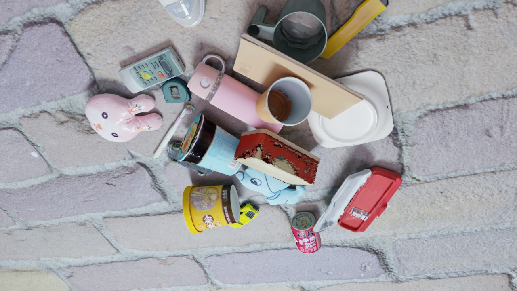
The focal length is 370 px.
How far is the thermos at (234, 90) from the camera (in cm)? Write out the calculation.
Edge pixels: (195, 68), (282, 126)
Actual span across the line of sight ≈ 20.5 cm
Apparent span = √((282 − 195)² + (126 − 68)²) = 105 px
Depth = focal length × actual span / apparent span = 370 × 20.5 / 105 = 72.2 cm
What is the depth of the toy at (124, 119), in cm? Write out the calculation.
Edge pixels: (86, 117), (162, 117)
Actual span across the line of sight ≈ 16.6 cm
Apparent span = 162 − 86 = 76 px
Depth = focal length × actual span / apparent span = 370 × 16.6 / 76 = 80.8 cm
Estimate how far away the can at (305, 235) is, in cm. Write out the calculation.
Edge pixels: (300, 211), (311, 253)
Actual span across the line of sight ≈ 10.8 cm
Apparent span = √((311 − 300)² + (253 − 211)²) = 43 px
Depth = focal length × actual span / apparent span = 370 × 10.8 / 43 = 92.9 cm
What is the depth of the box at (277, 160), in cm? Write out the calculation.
Edge pixels: (239, 140), (316, 174)
Actual span across the line of sight ≈ 17.1 cm
Apparent span = √((316 − 239)² + (174 − 140)²) = 84 px
Depth = focal length × actual span / apparent span = 370 × 17.1 / 84 = 75.3 cm
